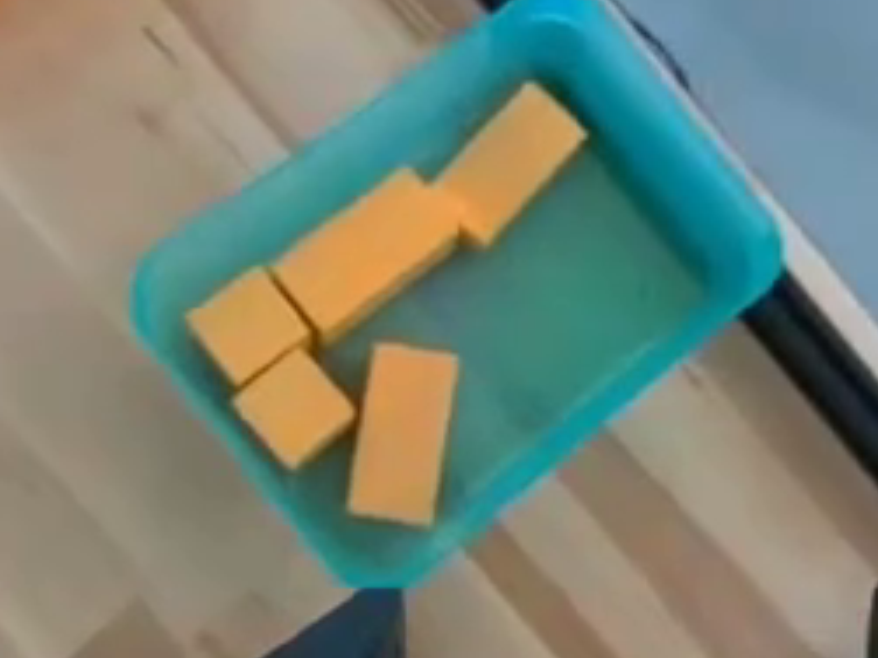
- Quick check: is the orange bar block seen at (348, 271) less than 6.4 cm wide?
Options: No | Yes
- Yes
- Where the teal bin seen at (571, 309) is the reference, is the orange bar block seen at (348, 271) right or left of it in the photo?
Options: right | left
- left
